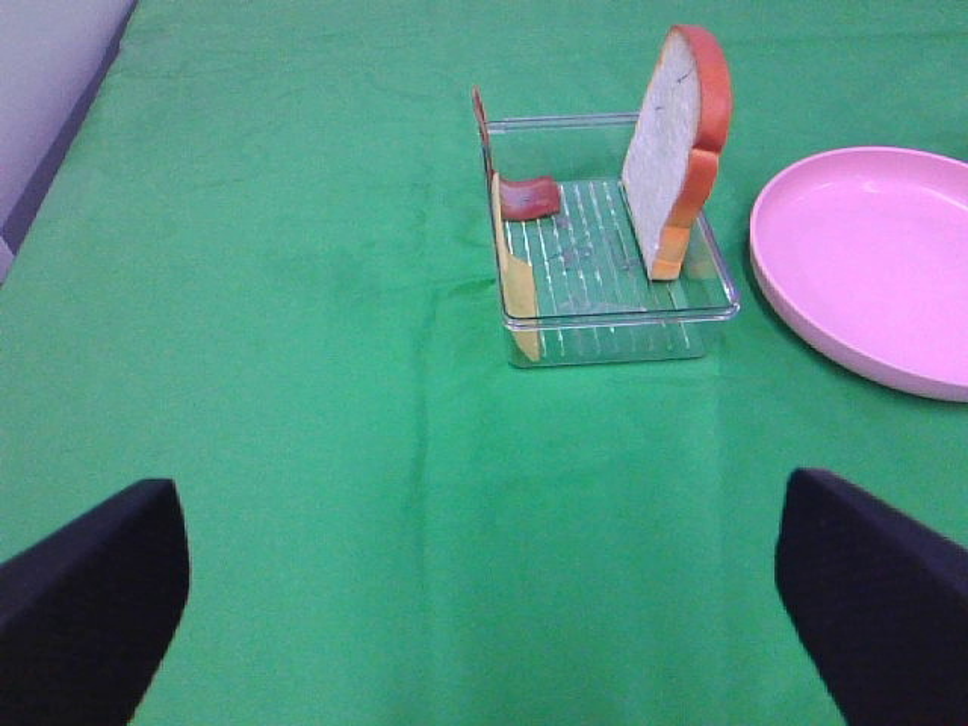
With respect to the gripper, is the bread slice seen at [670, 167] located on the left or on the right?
Right

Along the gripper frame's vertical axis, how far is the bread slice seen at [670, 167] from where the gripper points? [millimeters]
5 mm up

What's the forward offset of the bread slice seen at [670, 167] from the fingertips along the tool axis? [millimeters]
Approx. 346 mm

